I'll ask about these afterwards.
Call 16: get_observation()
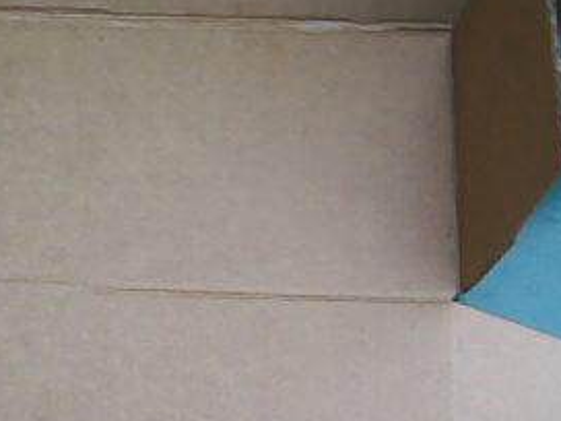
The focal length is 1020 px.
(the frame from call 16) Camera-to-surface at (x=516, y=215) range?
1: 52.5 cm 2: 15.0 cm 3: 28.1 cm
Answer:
3
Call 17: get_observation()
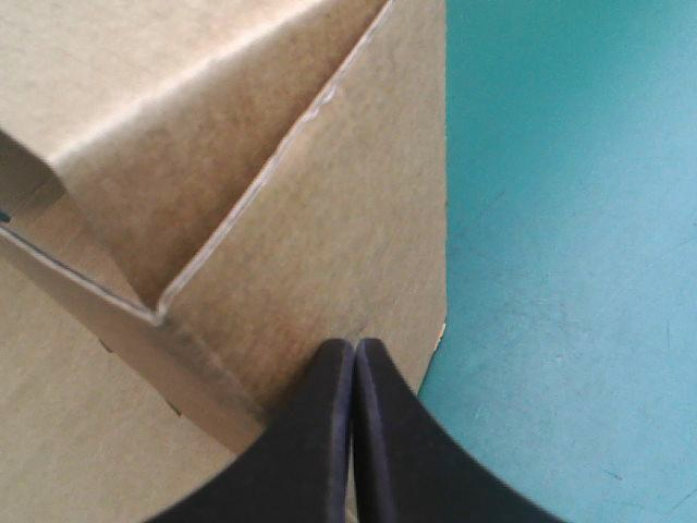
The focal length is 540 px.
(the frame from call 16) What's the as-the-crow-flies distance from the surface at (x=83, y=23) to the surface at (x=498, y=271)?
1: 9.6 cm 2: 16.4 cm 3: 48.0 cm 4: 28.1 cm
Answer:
2
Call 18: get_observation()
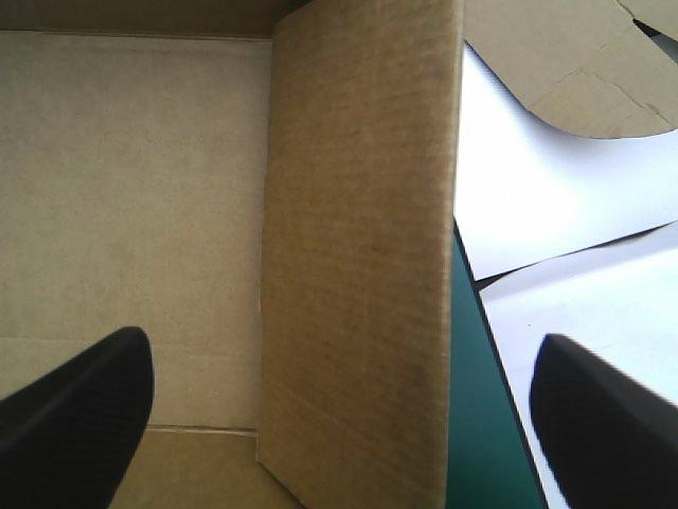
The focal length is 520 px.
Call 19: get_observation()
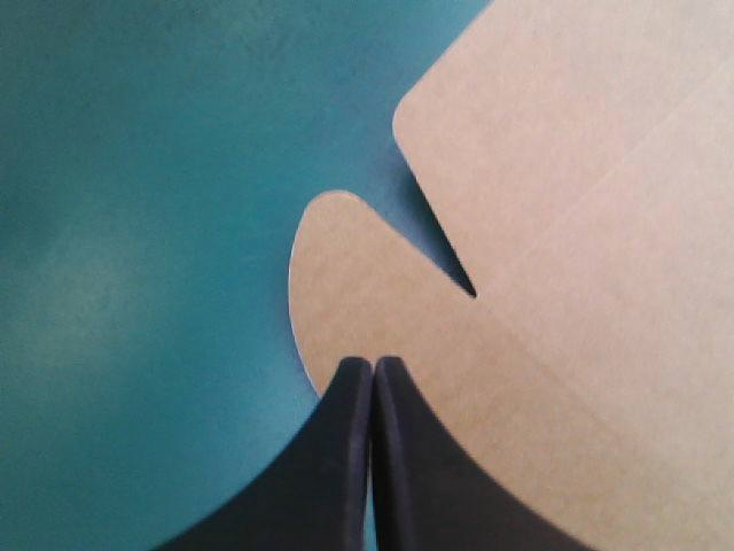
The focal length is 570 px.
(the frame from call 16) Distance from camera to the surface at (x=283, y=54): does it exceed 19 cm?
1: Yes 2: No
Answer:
1
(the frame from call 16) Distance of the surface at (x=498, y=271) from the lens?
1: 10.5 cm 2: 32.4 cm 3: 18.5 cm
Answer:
2
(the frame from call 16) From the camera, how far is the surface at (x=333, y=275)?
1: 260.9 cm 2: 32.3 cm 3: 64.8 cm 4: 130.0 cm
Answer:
2
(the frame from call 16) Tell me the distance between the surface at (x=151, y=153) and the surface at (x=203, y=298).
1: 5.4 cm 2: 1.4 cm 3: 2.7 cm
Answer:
1
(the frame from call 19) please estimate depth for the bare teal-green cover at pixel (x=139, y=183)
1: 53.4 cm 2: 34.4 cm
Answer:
2
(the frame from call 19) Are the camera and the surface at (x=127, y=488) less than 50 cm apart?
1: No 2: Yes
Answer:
2
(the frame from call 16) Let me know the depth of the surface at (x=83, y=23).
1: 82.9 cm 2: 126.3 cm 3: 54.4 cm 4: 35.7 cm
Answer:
4
